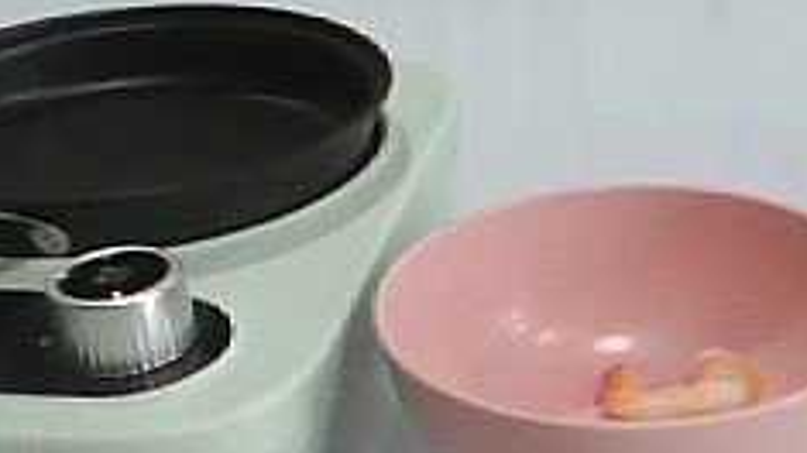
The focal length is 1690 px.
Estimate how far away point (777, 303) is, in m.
0.47
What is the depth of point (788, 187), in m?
0.63
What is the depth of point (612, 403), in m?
0.45
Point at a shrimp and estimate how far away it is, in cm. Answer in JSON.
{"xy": [726, 382], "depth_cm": 45.0}
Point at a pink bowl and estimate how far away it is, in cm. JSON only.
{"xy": [506, 314], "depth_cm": 47.1}
